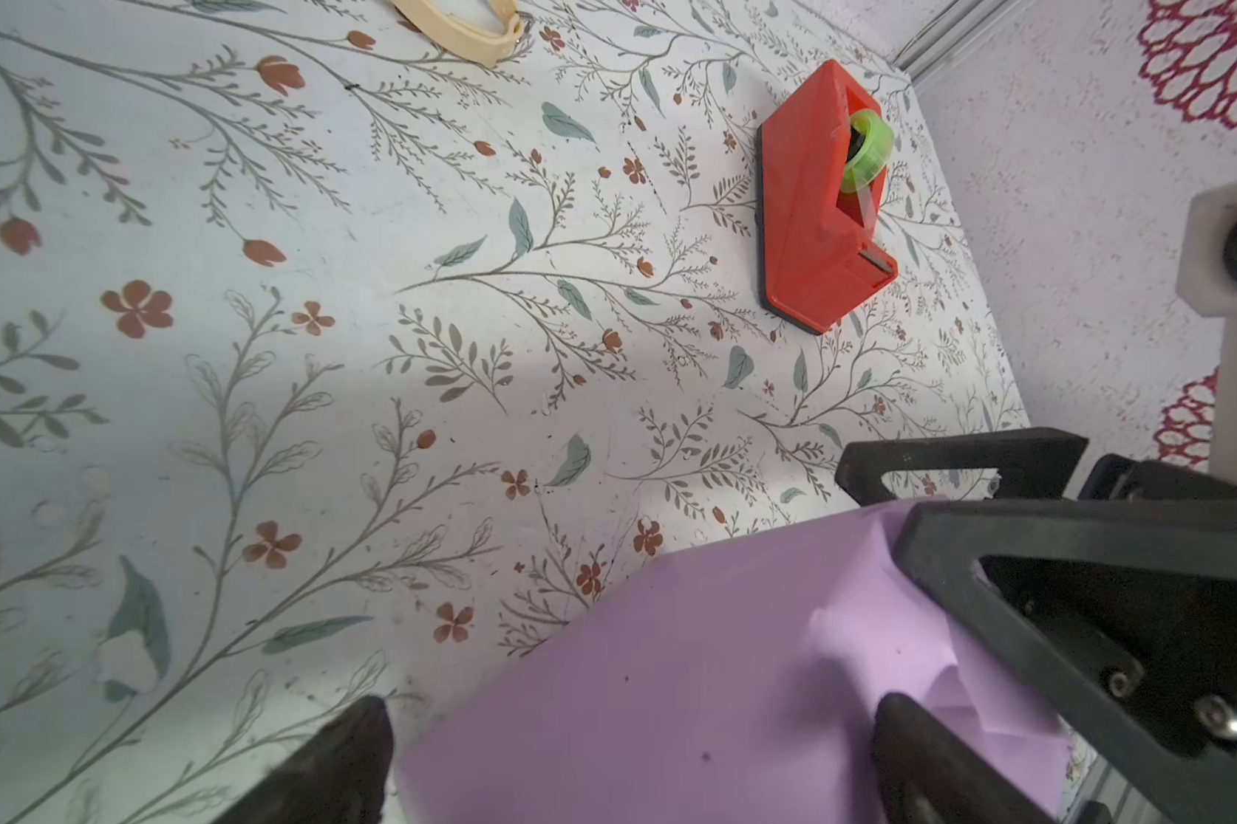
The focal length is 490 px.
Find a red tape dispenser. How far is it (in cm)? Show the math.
Pixel: (823, 139)
Endpoints: (757, 198), (881, 195)
Size in the image = sqrt((881 - 757)^2 + (198 - 195)^2) = 124 px
Real size: about 8.1 cm
Distance from the camera = focal length * real size / size in the image = 490 * 8.1 / 124 = 32.0 cm
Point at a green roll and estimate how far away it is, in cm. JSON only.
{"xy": [873, 139], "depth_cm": 31.1}
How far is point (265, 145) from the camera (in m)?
0.19
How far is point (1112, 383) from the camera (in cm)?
54.0
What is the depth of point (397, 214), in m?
0.21
